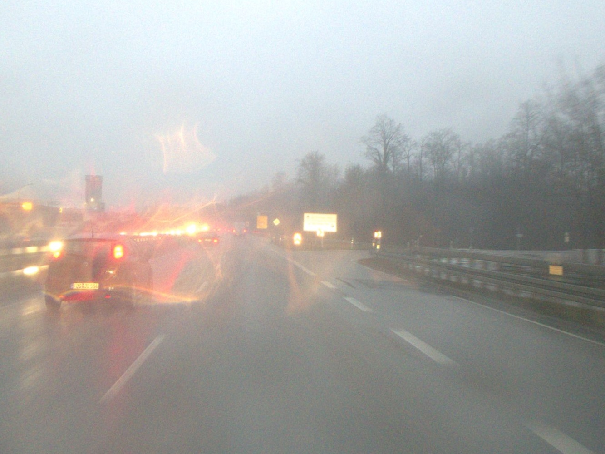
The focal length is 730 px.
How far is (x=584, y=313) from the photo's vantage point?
15372 mm

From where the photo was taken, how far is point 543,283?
51.7 ft

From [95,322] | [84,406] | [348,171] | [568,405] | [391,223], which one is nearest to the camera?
[84,406]

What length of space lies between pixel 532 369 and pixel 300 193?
193 ft

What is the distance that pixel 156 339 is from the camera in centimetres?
1046

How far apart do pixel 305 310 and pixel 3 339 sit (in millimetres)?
57051

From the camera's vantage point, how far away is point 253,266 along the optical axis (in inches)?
2638

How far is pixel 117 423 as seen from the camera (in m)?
5.78

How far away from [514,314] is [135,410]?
37.3 ft

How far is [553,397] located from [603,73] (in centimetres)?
3522

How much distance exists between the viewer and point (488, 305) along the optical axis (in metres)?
17.6

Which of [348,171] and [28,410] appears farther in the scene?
[348,171]

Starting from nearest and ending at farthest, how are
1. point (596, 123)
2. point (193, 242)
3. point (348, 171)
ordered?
point (596, 123), point (193, 242), point (348, 171)

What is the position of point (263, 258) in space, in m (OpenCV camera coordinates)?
(-3.22, 2.44, 60.29)

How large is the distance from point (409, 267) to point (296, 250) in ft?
51.5

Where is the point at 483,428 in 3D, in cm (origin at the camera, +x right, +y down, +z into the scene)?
(152, 161, 620)

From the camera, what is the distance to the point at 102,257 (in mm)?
12562

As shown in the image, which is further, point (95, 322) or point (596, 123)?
point (596, 123)

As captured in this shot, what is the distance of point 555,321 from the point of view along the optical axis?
1563 cm

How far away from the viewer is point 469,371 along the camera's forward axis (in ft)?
27.7

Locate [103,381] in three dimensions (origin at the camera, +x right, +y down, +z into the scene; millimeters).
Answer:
(-2041, 1512, 7452)

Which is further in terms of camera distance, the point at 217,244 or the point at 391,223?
the point at 391,223

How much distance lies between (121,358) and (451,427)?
438 centimetres
